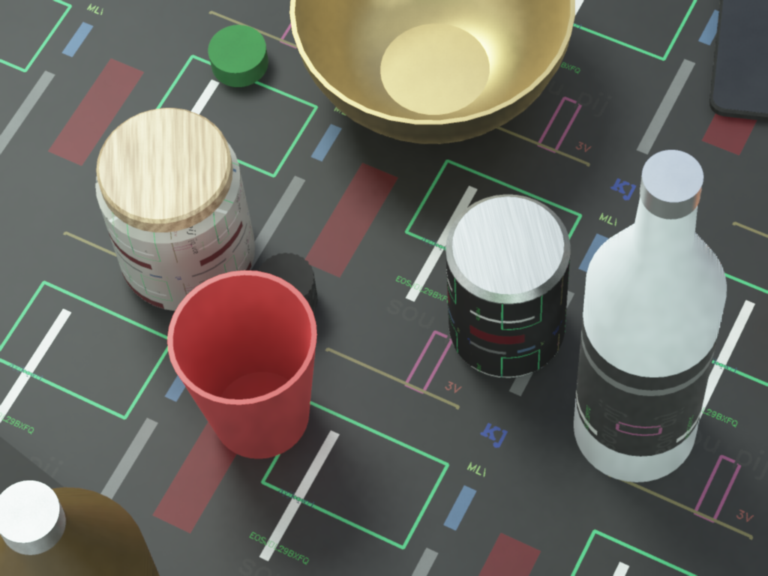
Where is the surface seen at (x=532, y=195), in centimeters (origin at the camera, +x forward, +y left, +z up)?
(134.8, -9.8, 6.1)

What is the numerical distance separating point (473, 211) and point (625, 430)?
15.9cm

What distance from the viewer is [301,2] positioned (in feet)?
4.430

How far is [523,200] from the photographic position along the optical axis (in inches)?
48.02

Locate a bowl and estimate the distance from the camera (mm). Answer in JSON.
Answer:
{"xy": [432, 61], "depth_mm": 1397}

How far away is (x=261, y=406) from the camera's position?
1.175 metres

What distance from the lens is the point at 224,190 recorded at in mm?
1233

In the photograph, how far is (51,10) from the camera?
4.714 feet

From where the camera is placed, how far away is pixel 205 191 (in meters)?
1.226

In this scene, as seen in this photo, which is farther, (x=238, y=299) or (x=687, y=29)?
(x=687, y=29)

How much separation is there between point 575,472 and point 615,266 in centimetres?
21.9

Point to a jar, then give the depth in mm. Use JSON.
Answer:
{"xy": [173, 204], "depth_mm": 1223}

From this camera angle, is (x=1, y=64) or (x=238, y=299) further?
(x=1, y=64)

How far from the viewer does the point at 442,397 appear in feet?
4.208

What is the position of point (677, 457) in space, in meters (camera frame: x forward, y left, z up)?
(1.235, -0.178, -0.103)

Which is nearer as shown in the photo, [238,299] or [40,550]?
[40,550]

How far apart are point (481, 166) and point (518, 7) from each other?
0.117 m

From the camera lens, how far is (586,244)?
1329 millimetres

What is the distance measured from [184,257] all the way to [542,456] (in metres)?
0.253
